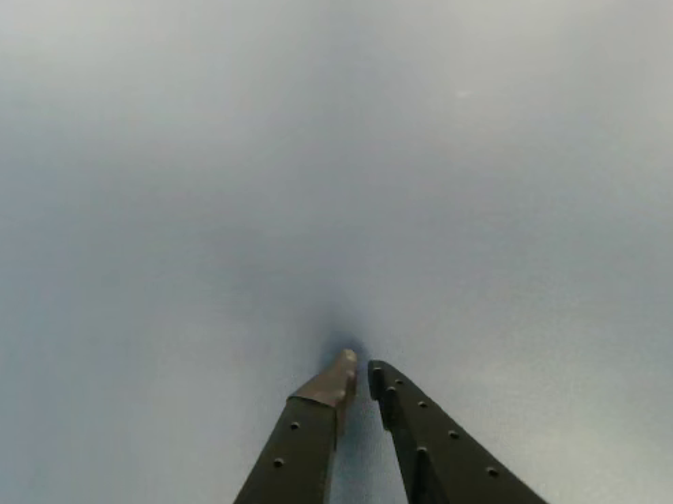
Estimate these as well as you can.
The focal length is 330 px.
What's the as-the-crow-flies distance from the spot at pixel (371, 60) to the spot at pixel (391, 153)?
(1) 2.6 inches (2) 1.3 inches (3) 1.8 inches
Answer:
(2)
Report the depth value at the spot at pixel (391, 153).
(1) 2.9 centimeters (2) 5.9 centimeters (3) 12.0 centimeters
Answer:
(3)
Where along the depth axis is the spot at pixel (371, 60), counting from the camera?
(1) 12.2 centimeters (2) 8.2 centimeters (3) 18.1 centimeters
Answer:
(1)
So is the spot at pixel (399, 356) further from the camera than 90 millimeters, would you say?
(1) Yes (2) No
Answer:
(1)
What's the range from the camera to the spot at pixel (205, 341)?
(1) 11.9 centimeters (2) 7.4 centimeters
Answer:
(1)
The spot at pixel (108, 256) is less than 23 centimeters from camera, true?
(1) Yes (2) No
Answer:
(1)
